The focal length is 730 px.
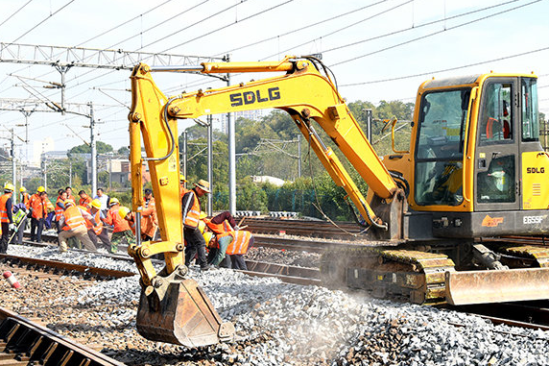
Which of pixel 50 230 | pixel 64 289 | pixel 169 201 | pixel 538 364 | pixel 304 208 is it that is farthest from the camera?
pixel 304 208

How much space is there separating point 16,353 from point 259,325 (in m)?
2.86

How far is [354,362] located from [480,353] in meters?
1.33

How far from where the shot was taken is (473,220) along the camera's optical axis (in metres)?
10.1

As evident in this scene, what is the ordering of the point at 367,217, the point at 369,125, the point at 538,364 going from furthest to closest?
the point at 369,125
the point at 367,217
the point at 538,364

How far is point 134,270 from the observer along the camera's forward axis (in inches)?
607

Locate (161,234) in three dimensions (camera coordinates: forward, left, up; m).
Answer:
(7.87, 1.22, -0.56)

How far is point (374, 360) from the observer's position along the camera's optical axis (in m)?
7.56

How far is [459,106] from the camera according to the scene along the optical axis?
405 inches

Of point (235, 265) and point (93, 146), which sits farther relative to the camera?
point (93, 146)

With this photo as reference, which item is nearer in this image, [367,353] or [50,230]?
[367,353]

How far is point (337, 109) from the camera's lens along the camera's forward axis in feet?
32.5

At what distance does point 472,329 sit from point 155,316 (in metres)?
3.51

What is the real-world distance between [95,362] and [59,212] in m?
17.6

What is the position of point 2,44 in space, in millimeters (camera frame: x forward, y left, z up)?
(26589, 9747, 4947)

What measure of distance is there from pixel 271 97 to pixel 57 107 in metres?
27.9

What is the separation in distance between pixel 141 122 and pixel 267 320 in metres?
3.04

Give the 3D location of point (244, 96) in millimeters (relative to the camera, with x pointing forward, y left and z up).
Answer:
(8794, 362, 1039)

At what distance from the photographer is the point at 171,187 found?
26.0 ft

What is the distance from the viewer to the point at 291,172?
257 ft

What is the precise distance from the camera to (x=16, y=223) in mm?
26483

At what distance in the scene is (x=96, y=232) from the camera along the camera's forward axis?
22.6m
